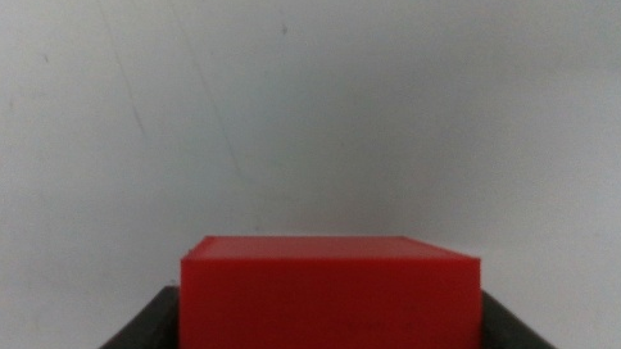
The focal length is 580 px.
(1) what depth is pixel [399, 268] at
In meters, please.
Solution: Roughly 0.10m
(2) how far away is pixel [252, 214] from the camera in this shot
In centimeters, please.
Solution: Roughly 18cm
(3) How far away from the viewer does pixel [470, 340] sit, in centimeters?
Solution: Roughly 10cm
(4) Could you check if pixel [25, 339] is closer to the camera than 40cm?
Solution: Yes
